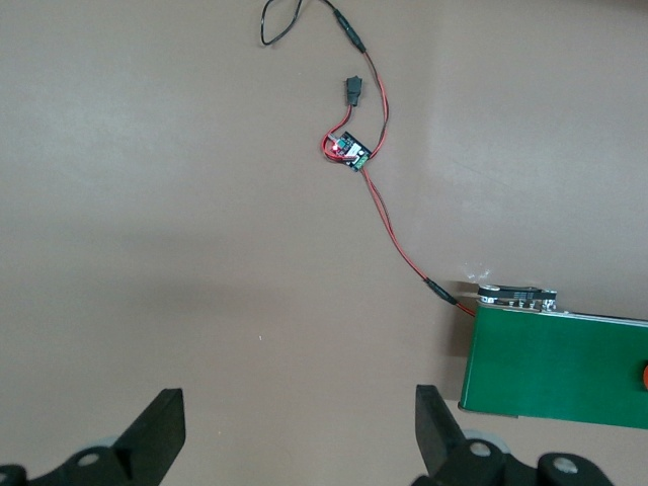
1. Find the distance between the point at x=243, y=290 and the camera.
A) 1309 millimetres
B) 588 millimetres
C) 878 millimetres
B) 588 millimetres
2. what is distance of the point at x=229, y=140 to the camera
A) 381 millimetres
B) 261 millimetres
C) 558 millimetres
C) 558 millimetres
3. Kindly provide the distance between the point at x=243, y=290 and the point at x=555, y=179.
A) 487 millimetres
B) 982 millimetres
A) 487 millimetres
